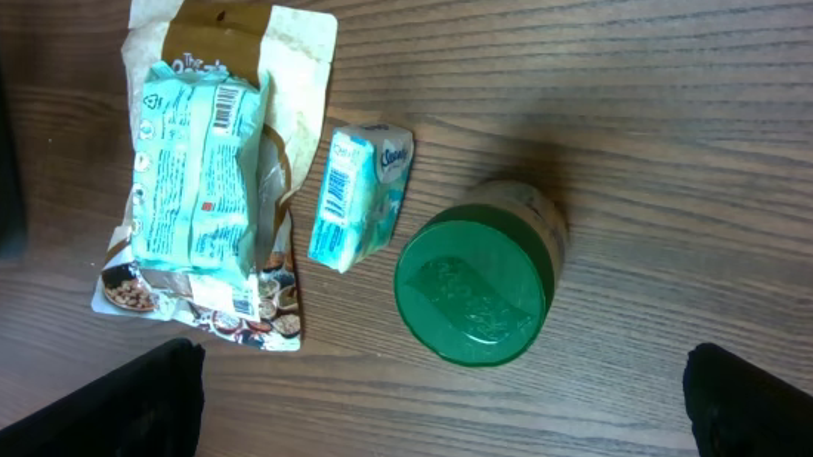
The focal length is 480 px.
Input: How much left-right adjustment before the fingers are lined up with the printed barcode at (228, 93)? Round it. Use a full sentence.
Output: The horizontal offset in the image from the tool tip to the printed barcode at (228, 93) is 13 cm left.
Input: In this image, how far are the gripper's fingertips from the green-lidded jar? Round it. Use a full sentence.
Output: Measured from the fingertips, the green-lidded jar is 10 cm away.
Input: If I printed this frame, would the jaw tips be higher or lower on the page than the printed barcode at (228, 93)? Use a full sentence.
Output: The jaw tips are lower in the frame.
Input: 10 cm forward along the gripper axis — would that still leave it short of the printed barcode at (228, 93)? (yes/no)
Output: Yes
